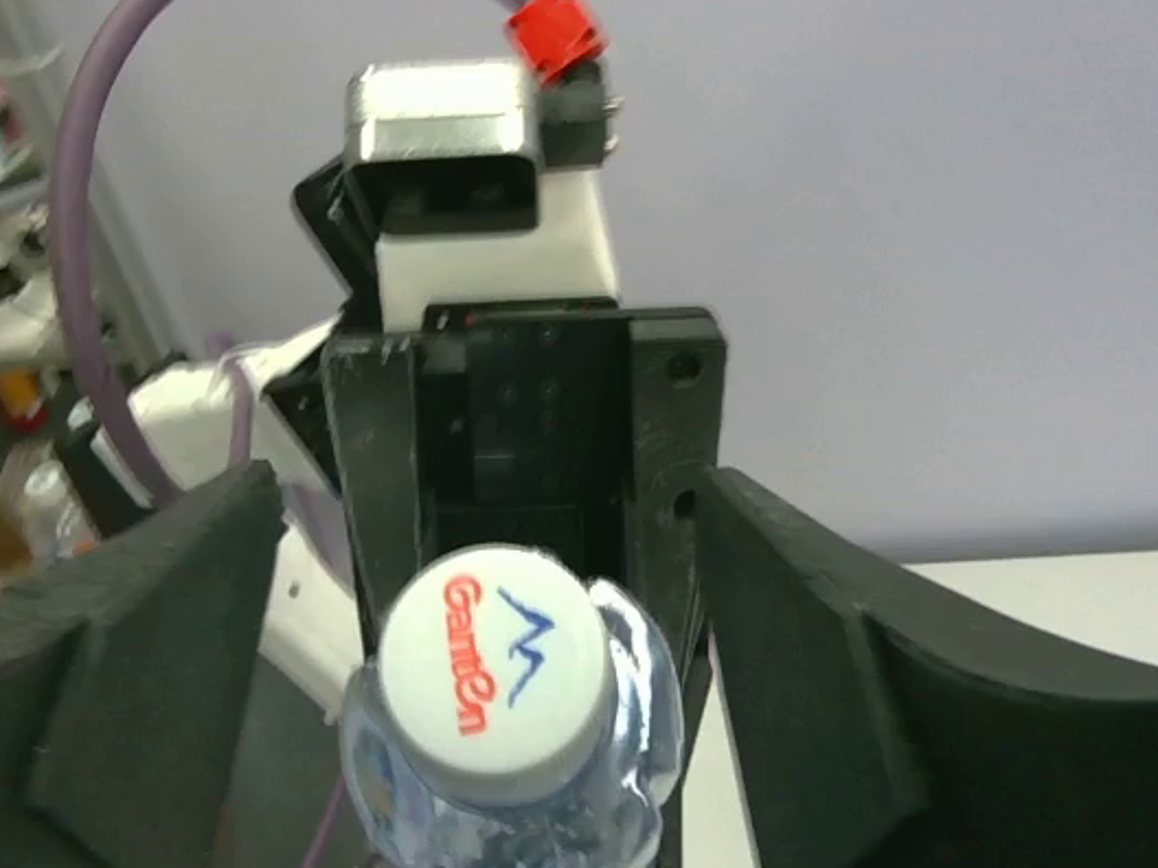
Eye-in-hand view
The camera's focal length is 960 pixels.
1. width of the cap at pixel 494,663? Tell me briefly.
About 3.0cm across.
2. The cap at pixel 494,663 — depth? Tell me briefly.
12.3cm or so.
